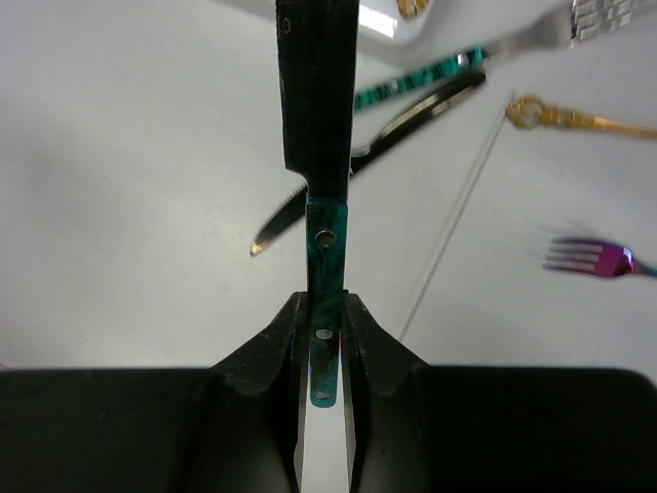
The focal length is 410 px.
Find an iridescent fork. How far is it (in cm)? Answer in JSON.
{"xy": [580, 256], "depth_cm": 27.9}
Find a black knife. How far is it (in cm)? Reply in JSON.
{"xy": [464, 84], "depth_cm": 26.6}
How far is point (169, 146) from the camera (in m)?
0.333
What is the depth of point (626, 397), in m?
0.032
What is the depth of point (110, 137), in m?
0.345
